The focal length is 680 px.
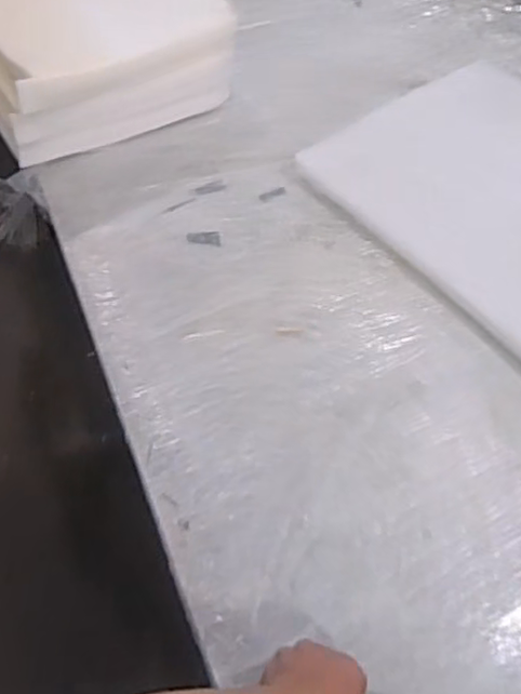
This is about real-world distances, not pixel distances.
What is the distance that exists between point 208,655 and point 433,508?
0.311 m

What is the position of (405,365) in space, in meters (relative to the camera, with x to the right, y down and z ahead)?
(0.196, 0.017, 0.978)

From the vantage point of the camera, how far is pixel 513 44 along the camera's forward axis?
1.341 metres

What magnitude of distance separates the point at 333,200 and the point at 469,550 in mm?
537

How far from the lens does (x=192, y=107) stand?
1.131 m

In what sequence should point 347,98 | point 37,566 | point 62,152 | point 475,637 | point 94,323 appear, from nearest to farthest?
1. point 475,637
2. point 94,323
3. point 62,152
4. point 347,98
5. point 37,566

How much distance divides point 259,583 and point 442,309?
1.534 ft

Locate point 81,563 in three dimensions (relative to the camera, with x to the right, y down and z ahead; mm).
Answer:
(-345, 397, 1362)

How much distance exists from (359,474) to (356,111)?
650mm

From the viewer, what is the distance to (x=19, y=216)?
3.747 ft

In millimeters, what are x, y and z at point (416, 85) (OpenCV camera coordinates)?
(290, -486, 1220)

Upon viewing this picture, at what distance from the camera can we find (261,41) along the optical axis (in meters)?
1.291

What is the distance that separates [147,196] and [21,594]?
2.562 feet

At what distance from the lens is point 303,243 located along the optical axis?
41.43 inches

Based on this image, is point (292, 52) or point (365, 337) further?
point (292, 52)

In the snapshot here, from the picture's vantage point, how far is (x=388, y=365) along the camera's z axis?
0.972 meters

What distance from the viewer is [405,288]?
1044mm

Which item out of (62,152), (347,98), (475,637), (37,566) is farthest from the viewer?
(37,566)

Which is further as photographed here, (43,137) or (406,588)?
(43,137)

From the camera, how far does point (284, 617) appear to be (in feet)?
2.662

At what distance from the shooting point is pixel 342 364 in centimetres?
95.8

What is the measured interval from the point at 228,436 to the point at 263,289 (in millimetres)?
225

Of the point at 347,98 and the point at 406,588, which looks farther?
the point at 347,98
